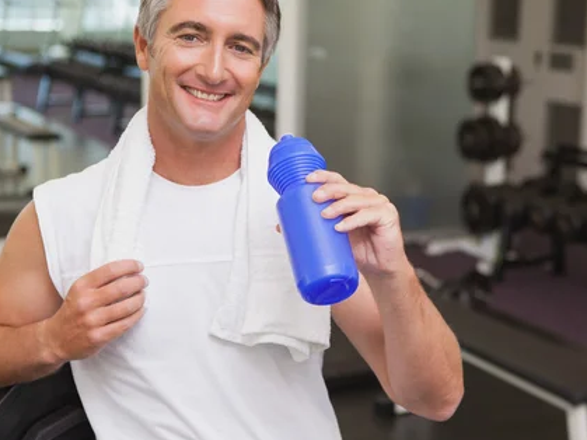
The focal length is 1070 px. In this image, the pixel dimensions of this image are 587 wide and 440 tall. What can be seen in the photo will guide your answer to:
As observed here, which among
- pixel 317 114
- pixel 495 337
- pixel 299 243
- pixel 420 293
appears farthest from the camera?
pixel 317 114

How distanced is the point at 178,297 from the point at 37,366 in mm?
146

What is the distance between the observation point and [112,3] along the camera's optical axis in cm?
437

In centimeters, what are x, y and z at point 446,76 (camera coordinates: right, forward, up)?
(72, 503, 68)

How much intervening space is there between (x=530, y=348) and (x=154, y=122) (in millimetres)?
1519

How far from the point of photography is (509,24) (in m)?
5.82

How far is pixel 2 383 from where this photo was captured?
1.06 m

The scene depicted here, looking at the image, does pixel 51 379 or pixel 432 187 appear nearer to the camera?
pixel 51 379

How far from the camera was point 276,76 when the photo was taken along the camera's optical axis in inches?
183

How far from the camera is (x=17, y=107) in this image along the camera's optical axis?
4420mm

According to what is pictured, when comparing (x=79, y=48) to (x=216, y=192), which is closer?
(x=216, y=192)

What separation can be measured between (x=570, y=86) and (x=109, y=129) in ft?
7.94

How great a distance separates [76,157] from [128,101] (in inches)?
14.1

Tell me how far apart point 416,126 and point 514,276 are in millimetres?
894

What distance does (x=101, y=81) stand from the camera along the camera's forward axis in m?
4.57

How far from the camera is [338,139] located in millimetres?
4888

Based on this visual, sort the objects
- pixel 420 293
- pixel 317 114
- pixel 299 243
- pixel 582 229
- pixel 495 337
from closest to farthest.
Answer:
pixel 299 243, pixel 420 293, pixel 495 337, pixel 582 229, pixel 317 114

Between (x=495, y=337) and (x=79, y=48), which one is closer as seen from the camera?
(x=495, y=337)

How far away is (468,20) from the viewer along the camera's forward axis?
501 cm

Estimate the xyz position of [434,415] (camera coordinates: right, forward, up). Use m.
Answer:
(0.14, 1.07, -0.20)

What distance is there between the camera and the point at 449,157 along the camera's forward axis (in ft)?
16.8

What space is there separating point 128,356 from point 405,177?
13.5 feet

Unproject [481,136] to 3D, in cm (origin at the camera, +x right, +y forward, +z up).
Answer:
(75, 423, 33)
